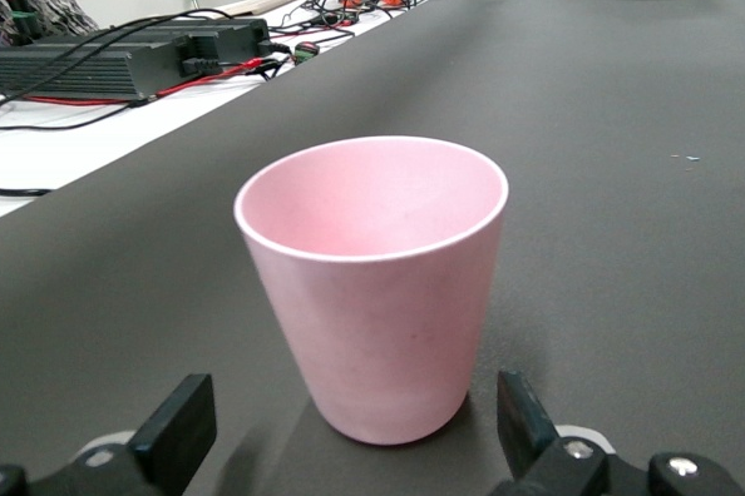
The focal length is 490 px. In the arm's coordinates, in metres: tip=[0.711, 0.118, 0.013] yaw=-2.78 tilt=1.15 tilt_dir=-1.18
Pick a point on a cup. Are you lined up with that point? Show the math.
Cup: pixel (375, 279)
Spot straight below the gripper: (361, 419)
Error right in the picture ~ 0.014 m
Error up in the picture ~ -0.023 m (as if seen from straight overhead; perspective puts the point's pixel above the landing spot)
Picture right, in the arm's axes = (cos(yaw), sin(yaw)) = (cos(-2.78), sin(-2.78)) = (-0.935, -0.354)
Picture up, in the arm's axes = (-sin(yaw), cos(yaw)) = (0.354, -0.935)
Move = error right * picture right + error up * picture up = 0.014 * (-0.935, -0.354) + (-0.023) * (0.354, -0.935) = (-0.021, 0.017) m
New position = tip + move = (0.711, 0.118) + (-0.021, 0.017) = (0.690, 0.135) m
Distance to move = sqrt((-0.021)**2 + 0.017**2) = 0.027 m
Lined up (within 0.02 m)? 0.027 >= 0.02, so no
